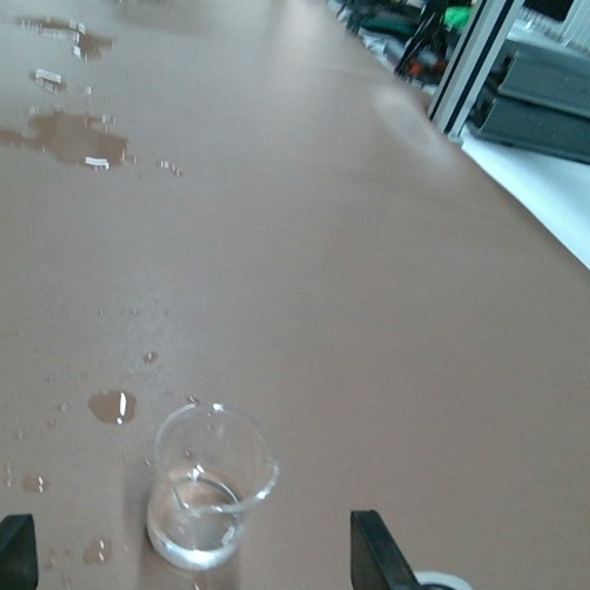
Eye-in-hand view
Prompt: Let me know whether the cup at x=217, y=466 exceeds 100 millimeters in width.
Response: Nope.

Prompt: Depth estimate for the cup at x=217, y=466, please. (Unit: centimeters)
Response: 27.6

